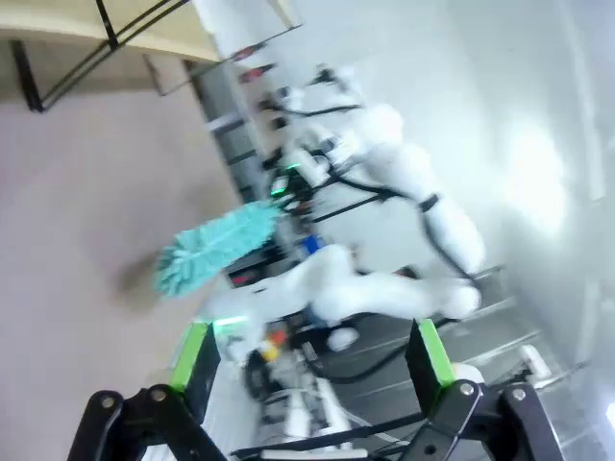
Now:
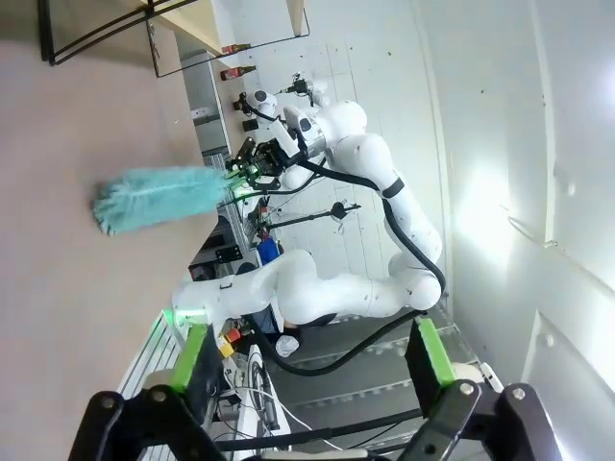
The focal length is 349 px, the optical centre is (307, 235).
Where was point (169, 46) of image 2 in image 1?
[169, 59]
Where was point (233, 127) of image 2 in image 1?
[262, 128]
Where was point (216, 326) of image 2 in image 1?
[257, 330]
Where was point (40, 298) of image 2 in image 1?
[55, 331]
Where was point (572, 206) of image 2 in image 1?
[614, 162]
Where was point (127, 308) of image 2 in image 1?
[149, 328]
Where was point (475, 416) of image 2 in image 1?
on the gripper
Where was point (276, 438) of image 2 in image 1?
[314, 440]
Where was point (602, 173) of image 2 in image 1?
out of view
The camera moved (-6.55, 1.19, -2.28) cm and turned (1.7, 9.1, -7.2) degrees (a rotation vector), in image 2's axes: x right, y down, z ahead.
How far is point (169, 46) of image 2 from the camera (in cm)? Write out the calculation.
Match in image 1: (169, 59)
Lens distortion: too large to triangulate
Depth ≈ 79.3 cm
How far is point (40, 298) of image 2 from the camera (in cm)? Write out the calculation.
Match in image 1: (55, 331)
Lens distortion: too large to triangulate
Depth ≈ 28.2 cm
